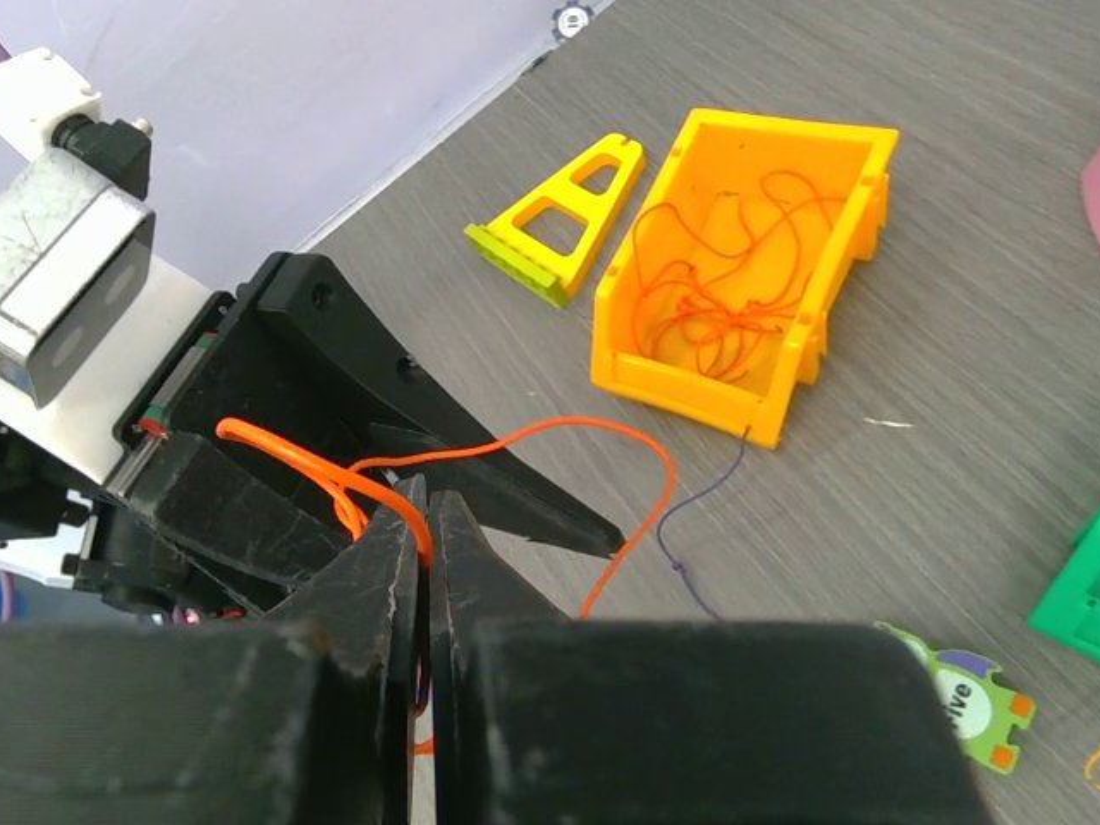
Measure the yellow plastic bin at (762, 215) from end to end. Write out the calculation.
Real size ~ 18.4 cm
Edge pixels: (671, 410), (804, 121)
Size in the image = sqrt((804 - 671)**2 + (410 - 121)**2) = 318 px
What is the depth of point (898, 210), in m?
0.463
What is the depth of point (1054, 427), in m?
0.384
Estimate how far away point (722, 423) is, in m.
0.431
